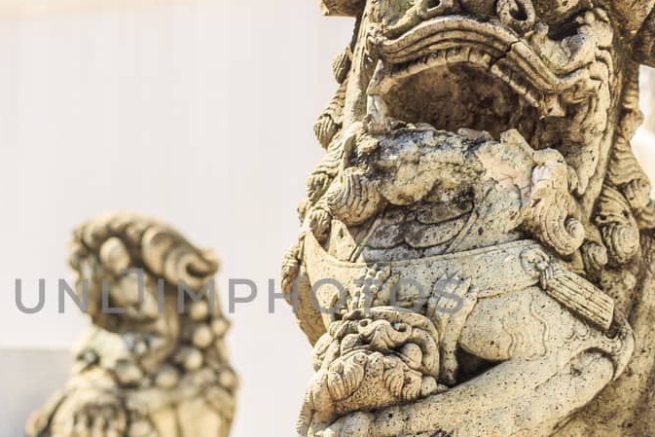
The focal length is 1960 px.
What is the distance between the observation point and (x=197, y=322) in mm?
5762

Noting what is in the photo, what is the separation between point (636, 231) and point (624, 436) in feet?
0.96

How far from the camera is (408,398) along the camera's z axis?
8.36 ft

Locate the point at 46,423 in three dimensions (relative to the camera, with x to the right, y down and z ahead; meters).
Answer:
(-0.84, 0.61, 5.83)

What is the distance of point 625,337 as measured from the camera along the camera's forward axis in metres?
2.71

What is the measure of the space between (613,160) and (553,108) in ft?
0.52

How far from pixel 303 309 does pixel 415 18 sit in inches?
19.5

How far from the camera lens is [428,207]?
268 centimetres

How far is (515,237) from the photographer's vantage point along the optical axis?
2660 millimetres

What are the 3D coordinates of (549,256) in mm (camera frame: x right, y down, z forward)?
(298, 51, 2659)

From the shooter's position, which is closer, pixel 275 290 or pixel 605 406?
pixel 605 406

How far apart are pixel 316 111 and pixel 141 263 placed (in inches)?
94.2

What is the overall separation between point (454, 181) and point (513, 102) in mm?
168

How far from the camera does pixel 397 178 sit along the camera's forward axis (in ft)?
8.73

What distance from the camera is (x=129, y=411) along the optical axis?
5.61m

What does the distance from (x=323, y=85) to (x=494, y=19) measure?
534 cm

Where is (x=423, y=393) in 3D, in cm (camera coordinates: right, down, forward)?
(13, 23, 255)

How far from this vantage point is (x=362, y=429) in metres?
2.54

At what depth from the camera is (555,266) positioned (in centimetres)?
265
